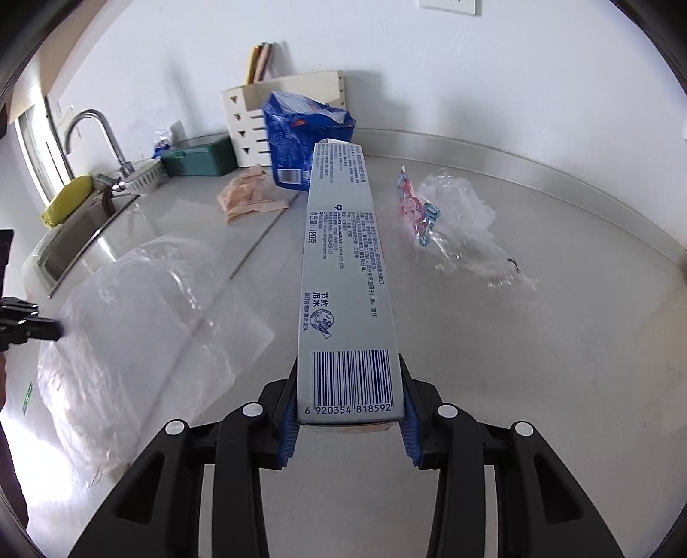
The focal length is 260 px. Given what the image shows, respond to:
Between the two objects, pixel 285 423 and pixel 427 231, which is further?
pixel 427 231

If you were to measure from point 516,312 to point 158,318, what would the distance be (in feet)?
1.224

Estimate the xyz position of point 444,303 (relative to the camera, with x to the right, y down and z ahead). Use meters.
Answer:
(0.090, 0.007, 0.230)

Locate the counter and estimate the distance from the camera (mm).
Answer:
[537,386], 170 mm

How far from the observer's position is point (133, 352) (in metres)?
0.213

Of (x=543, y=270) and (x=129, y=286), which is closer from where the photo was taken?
(x=543, y=270)

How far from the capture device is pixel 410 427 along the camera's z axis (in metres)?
0.080

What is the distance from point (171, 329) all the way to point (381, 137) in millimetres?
446

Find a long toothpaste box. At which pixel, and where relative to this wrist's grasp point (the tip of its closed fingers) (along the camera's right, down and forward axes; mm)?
[344, 266], offset (-2, -50, -3)

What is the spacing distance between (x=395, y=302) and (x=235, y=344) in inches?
5.80

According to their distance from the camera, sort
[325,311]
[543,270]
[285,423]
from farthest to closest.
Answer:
1. [543,270]
2. [325,311]
3. [285,423]

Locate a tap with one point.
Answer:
(111, 139)

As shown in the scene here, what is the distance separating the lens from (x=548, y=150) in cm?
31.6

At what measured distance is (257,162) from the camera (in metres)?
0.441

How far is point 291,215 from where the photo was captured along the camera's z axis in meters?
0.330

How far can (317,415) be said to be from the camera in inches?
3.40

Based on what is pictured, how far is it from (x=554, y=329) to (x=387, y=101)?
1.405ft

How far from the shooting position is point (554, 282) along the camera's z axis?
0.236m

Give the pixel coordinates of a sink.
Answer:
(73, 245)

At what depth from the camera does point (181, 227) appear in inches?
13.71

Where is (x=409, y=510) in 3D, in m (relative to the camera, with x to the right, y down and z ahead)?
(0.042, 0.142, 0.129)
